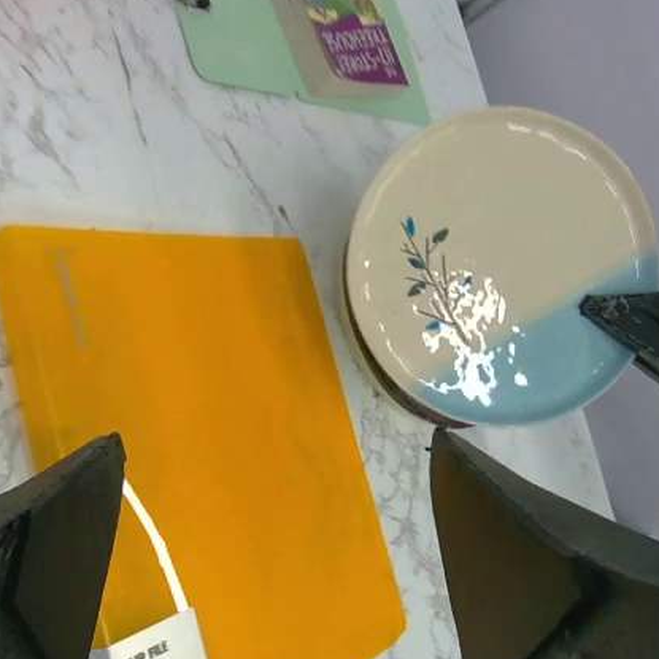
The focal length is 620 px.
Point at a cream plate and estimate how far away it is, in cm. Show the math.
Position in the image: (504, 215)
Edge pixels: (447, 417), (554, 117)
Size in the image = √((554 - 447)² + (417 - 117)²) = 319 px
Physical size ≈ 21.3 cm
Depth = focal length × physical size / size in the image = 620 × 21.3 / 319 = 41.4 cm
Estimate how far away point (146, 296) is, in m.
0.38
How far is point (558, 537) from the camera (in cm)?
8.4
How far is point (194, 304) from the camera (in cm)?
40.3
